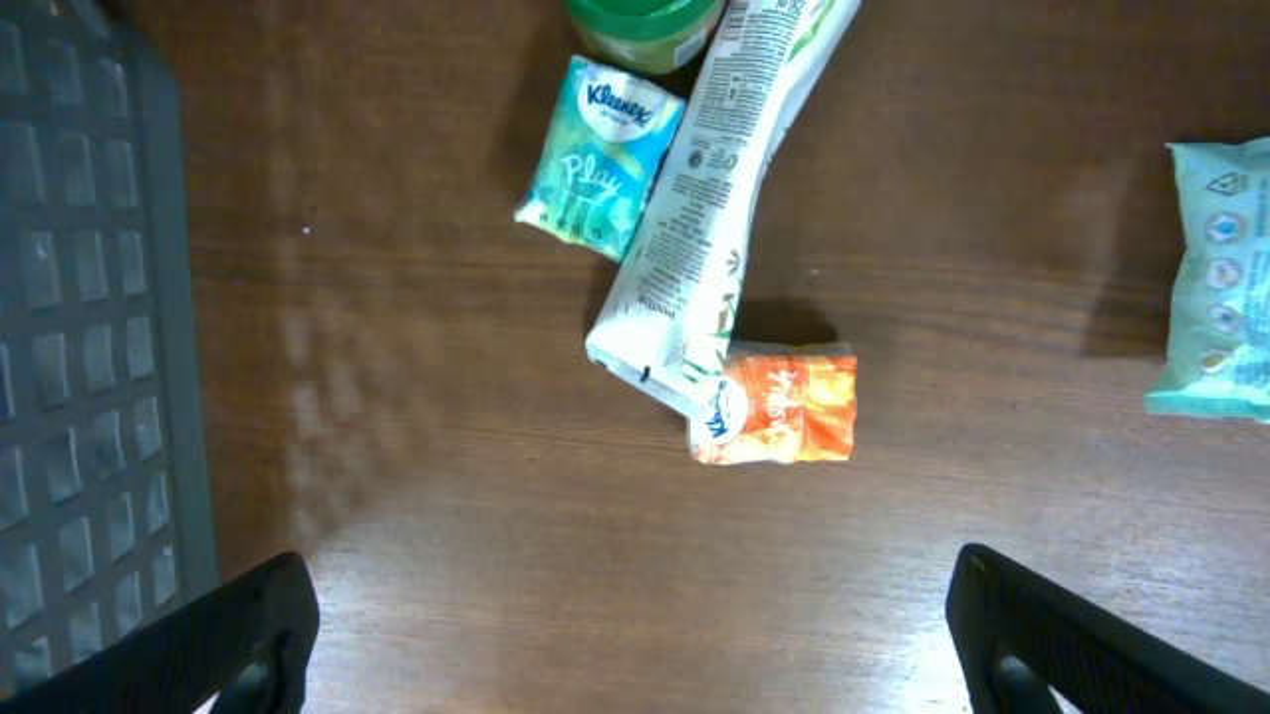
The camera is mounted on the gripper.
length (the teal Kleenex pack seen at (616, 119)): 7 centimeters.
